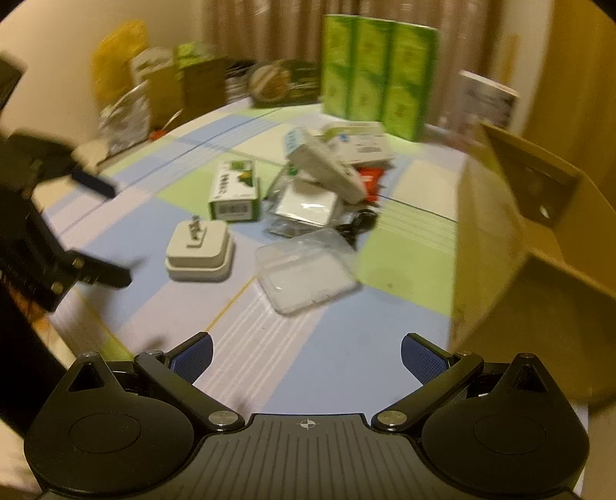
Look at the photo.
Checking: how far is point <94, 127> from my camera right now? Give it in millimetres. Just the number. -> 1203
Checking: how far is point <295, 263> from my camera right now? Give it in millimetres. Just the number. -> 285
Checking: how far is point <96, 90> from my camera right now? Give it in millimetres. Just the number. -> 1054
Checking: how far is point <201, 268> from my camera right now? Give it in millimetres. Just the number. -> 252
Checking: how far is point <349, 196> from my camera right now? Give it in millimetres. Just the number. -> 346
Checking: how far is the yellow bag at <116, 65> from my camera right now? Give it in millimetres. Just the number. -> 985
